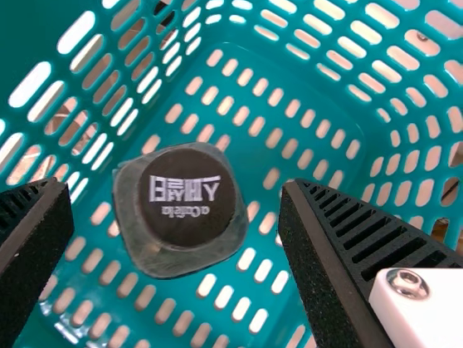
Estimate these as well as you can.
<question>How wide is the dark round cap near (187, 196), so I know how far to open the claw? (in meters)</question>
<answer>0.037 m</answer>
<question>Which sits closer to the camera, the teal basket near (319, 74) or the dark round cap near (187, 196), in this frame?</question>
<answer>the dark round cap</answer>
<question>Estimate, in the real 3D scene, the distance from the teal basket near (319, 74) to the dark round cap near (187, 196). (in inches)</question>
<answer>9.5 in</answer>
